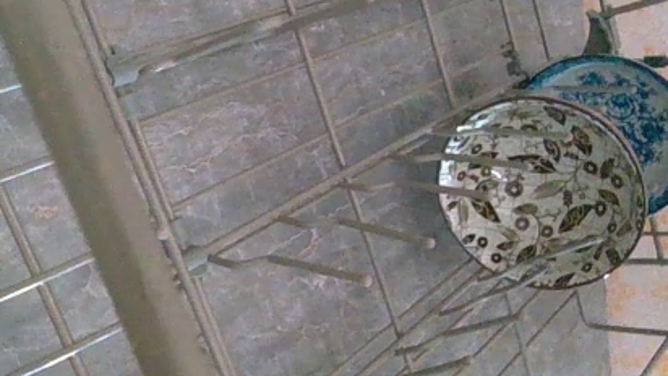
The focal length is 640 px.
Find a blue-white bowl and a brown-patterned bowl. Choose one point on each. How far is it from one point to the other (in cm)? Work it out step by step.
Blue-white bowl: at (650, 109), depth ≈ 39.9 cm
Brown-patterned bowl: at (540, 192), depth ≈ 40.8 cm
Difference across the image ≈ 8.4 cm
Depth difference = 40.8 − 39.9 = 0.9 cm
Total distance = √(difference across the image² + depth difference²) = √(8.4² + 0.9²) = 8.4 cm
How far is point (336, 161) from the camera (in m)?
0.390
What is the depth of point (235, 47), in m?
0.348
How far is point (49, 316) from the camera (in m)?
0.276
